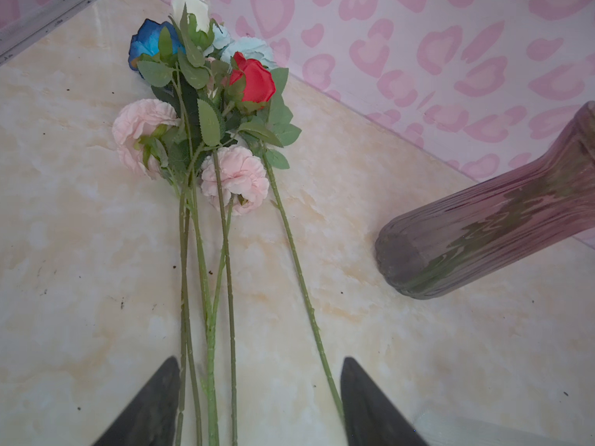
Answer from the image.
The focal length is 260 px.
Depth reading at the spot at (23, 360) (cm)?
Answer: 16 cm
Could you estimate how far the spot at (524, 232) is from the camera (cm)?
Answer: 25 cm
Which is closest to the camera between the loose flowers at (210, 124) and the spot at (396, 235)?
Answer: the loose flowers at (210, 124)
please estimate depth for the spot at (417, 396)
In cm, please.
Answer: 31 cm
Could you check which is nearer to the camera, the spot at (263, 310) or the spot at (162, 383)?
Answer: the spot at (162, 383)
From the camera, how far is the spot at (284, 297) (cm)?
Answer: 28 cm
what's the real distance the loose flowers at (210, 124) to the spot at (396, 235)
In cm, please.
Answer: 25 cm
